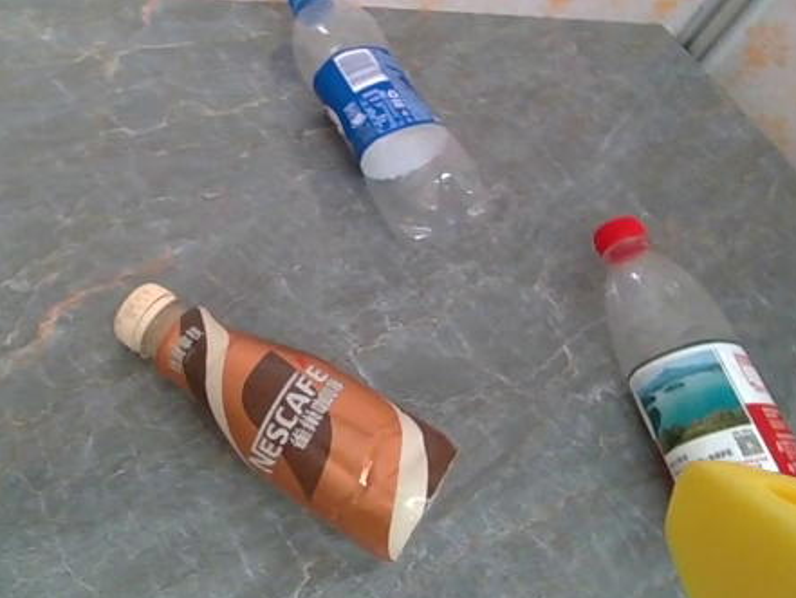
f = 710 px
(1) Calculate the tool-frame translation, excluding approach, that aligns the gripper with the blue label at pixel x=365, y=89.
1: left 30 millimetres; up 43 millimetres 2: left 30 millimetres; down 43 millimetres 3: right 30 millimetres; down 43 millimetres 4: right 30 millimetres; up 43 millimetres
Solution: 3
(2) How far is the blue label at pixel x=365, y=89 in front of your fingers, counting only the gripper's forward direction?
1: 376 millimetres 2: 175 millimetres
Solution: 1
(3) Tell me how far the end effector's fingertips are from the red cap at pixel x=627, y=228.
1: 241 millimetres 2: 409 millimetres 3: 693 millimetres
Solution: 2
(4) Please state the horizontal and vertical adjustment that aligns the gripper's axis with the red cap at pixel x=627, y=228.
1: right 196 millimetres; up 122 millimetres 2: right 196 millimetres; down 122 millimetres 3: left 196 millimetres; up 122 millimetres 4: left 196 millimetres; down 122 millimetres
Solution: 2
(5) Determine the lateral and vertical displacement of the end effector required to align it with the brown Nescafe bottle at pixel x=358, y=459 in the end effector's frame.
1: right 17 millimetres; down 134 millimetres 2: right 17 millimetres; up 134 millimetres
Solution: 1
